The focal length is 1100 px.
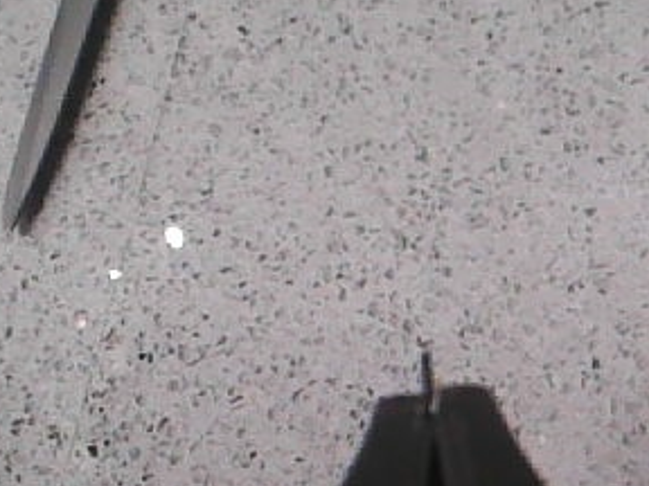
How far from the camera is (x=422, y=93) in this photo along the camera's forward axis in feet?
0.929

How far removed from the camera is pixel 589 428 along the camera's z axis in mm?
236

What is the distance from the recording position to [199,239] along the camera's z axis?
0.289 metres

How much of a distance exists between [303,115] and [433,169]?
0.135 feet

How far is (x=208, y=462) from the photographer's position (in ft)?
0.867

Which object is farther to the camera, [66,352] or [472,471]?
[66,352]

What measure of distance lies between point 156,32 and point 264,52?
0.036 metres

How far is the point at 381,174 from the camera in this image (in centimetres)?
27.8

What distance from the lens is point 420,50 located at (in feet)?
0.947

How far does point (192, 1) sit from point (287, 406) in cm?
12.7

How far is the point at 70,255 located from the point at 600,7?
0.152m

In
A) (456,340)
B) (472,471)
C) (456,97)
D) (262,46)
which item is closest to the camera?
(472,471)

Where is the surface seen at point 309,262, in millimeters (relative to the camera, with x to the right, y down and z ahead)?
(-4, 5, 275)

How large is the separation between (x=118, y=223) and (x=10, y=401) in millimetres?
51

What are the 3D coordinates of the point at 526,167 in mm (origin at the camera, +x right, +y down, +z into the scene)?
(49, -18, 265)

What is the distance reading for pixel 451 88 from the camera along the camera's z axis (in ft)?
0.921

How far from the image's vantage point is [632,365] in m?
0.238

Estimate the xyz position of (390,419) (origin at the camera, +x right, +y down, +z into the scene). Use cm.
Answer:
(0.6, 1.7, 10.7)

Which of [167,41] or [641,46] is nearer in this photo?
[641,46]

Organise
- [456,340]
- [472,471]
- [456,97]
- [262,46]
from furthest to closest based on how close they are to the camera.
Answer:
[262,46]
[456,97]
[456,340]
[472,471]

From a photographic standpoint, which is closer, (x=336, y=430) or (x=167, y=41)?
(x=336, y=430)

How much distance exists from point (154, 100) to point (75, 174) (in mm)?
29

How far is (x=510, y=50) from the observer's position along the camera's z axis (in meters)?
0.279
